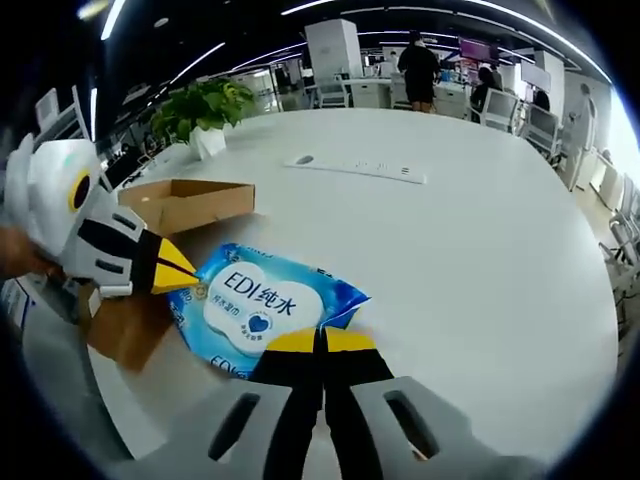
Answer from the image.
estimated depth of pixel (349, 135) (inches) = 20.7
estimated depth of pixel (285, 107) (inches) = 171.8
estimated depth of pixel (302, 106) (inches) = 165.5
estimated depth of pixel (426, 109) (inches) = 77.3
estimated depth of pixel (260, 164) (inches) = 18.6
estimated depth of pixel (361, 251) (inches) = 9.1
